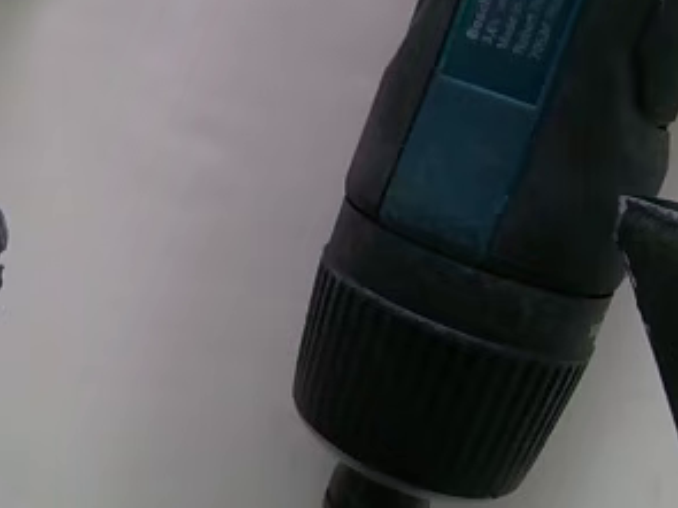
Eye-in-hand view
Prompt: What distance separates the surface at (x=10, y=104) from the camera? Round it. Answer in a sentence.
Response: The surface at (x=10, y=104) appears at a camera distance of 15 cm.

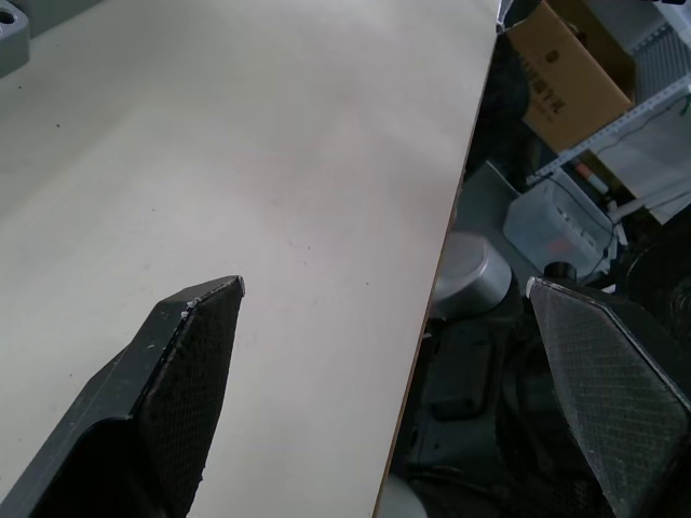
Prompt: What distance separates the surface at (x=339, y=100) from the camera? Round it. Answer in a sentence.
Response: The surface at (x=339, y=100) appears at a camera distance of 22 cm.

